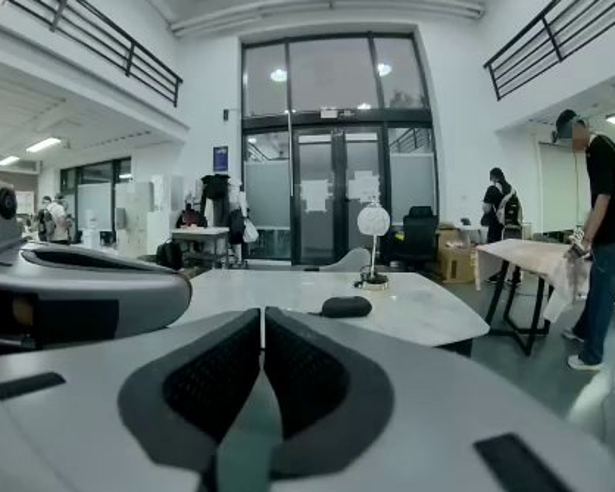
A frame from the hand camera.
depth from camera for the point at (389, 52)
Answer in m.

3.150 m.

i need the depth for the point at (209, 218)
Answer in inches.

122.5 in.

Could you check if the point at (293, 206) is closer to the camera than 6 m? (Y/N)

Y.

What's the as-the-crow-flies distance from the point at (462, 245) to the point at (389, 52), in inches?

139.8 in.

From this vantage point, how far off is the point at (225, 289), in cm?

94.7 cm.

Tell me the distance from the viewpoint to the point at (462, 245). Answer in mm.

3044 mm.

